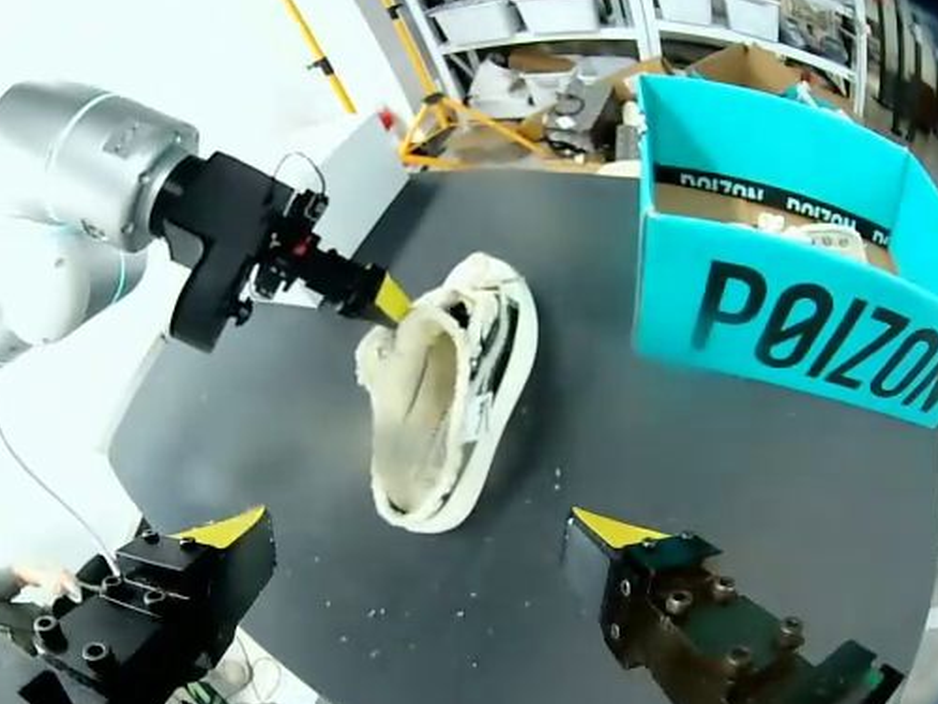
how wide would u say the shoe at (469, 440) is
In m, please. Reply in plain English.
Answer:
The breadth of the shoe at (469, 440) is about 0.13 meters.
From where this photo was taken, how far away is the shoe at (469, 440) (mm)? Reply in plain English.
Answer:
Seen from the camera, the shoe at (469, 440) lies at a depth of 289 millimeters.
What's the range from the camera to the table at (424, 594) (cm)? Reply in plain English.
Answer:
The table at (424, 594) has a depth from the camera of 28 centimeters.
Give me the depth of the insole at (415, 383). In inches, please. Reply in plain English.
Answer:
The camera is separated from the insole at (415, 383) by 13 inches.
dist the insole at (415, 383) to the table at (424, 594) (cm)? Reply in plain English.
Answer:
A straight line from the insole at (415, 383) to the table at (424, 594) would be 17 centimeters long.
